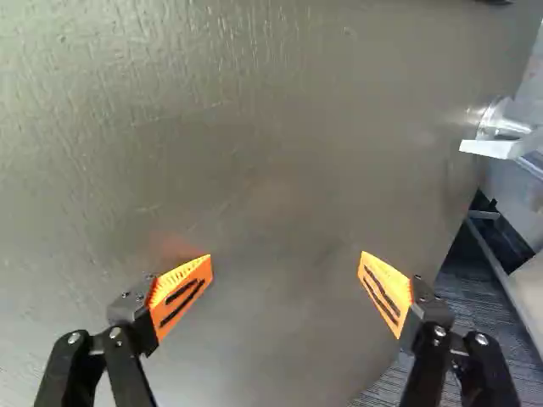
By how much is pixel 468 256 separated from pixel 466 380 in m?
1.68

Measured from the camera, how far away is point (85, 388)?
89 mm

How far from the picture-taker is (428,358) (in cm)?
9.0

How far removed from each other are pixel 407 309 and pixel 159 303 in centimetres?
14.5

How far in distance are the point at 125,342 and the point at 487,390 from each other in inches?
6.22

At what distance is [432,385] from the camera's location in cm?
8.1

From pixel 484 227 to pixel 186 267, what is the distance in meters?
2.12

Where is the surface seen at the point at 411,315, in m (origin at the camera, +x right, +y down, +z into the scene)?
(0.075, 0.058, 0.113)

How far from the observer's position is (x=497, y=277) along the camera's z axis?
3.605 feet

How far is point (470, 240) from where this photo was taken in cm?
142.0

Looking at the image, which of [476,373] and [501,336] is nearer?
[476,373]

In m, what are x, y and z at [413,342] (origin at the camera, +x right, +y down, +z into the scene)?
(0.075, 0.073, 0.111)

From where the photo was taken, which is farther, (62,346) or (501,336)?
(501,336)

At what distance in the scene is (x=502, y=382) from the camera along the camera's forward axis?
3.09 inches

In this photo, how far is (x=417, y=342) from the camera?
110 millimetres

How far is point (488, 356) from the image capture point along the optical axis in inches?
3.50
